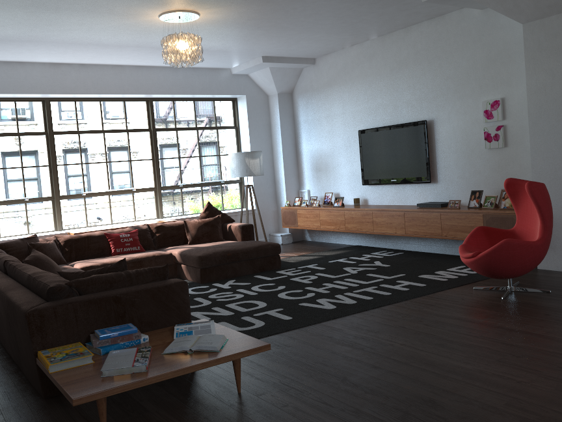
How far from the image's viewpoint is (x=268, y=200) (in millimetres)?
9996

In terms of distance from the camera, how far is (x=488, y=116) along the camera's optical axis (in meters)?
6.66

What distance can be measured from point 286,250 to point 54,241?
3.46 meters

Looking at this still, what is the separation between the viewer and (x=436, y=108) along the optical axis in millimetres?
7308

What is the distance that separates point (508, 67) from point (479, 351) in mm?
3903

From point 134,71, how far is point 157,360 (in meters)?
6.38

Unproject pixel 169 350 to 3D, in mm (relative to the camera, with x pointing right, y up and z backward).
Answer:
(-630, -784, -3283)

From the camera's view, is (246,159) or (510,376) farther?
(246,159)

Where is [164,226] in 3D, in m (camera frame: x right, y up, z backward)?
(-1.60, -0.22, -7.94)

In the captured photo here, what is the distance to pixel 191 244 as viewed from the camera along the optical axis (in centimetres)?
786

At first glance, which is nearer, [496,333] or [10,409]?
[10,409]

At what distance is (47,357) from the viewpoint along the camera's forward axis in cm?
326

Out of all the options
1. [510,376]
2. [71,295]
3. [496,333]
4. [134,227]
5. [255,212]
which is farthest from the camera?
[255,212]

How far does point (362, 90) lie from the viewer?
840 cm

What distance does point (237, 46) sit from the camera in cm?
790

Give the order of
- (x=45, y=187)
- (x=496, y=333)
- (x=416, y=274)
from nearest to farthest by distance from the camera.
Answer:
(x=496, y=333) < (x=416, y=274) < (x=45, y=187)

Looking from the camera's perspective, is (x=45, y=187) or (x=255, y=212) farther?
(x=255, y=212)

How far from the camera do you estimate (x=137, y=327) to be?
12.4 ft

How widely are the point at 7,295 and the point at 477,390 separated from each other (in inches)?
122

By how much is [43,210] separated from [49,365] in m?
5.71

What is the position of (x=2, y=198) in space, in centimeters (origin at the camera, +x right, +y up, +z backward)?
(-386, 17, -800)

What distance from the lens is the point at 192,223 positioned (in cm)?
794

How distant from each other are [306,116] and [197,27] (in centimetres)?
327
